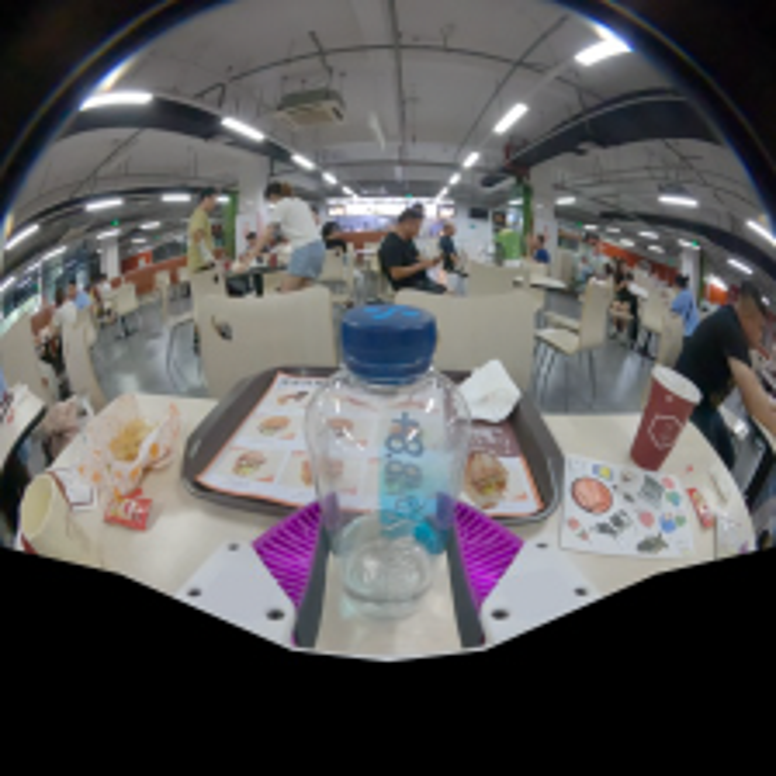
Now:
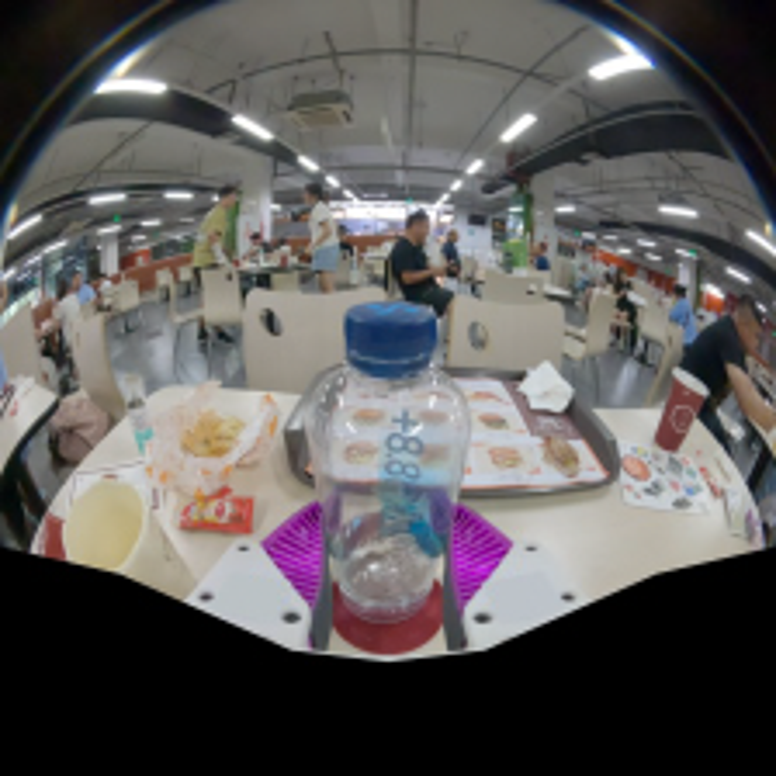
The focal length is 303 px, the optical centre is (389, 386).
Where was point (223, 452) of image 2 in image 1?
[134, 456]
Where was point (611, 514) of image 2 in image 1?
hidden
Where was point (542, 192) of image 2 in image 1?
[541, 184]
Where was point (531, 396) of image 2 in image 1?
[469, 402]
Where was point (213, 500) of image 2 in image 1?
[124, 500]
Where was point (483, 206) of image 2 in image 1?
[483, 199]
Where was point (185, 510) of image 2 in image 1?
[107, 508]
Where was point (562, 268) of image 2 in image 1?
[563, 261]
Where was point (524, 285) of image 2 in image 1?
[511, 277]
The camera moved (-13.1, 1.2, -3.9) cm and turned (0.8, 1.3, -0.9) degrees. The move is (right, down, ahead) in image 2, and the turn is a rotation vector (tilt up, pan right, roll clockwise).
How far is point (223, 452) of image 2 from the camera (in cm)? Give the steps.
Match in image 1: (134, 456)
Lens distortion: too large to triangulate
Depth by eye ≈ 28.0 cm
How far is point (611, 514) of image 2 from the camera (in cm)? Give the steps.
Match in image 1: hidden, so can't triangulate
Depth by eye ≈ 24.5 cm
